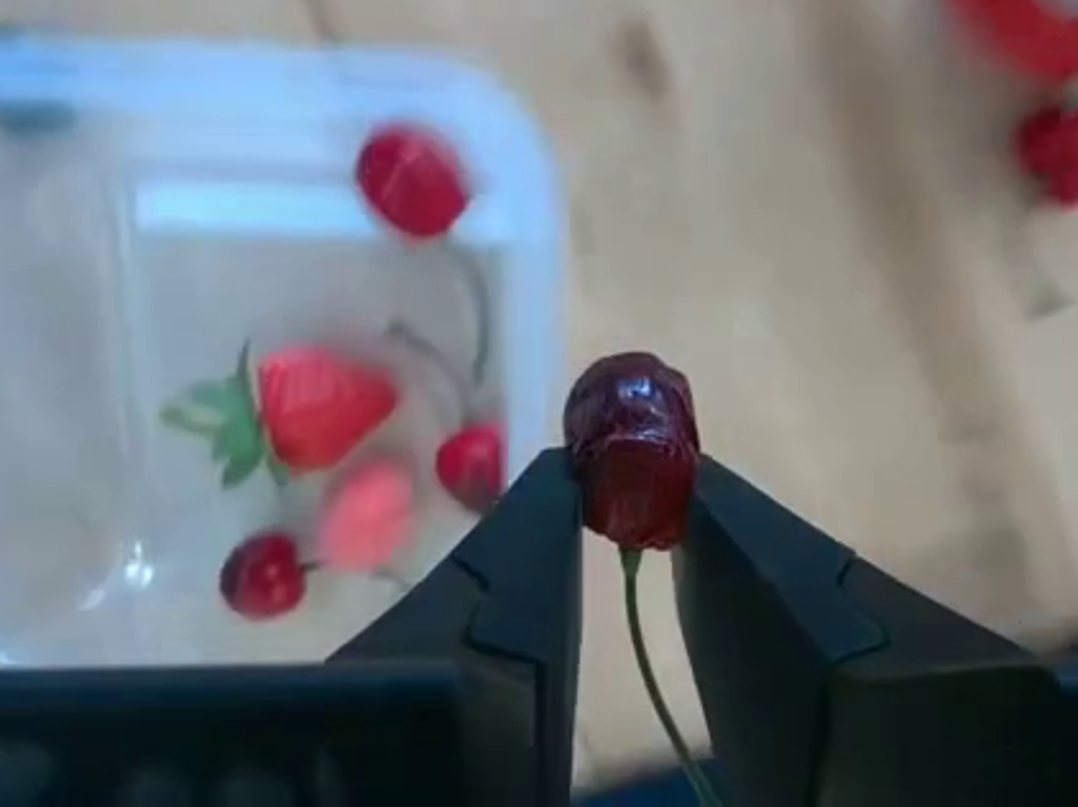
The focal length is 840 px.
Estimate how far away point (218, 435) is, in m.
0.248
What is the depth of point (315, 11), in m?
0.206
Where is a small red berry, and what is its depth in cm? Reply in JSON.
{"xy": [629, 409], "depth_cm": 10.1}
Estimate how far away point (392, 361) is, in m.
0.226
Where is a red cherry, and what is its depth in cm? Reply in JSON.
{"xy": [407, 169], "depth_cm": 18.9}
